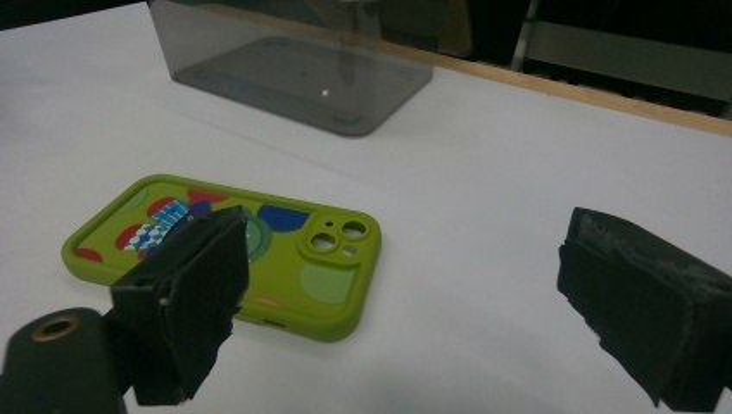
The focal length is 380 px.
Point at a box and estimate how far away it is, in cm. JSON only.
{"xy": [294, 56], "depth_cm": 27.6}
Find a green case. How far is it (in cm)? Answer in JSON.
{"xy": [313, 242], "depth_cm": 19.7}
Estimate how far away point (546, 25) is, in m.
1.461
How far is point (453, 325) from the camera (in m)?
0.174
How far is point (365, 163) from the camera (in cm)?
27.1
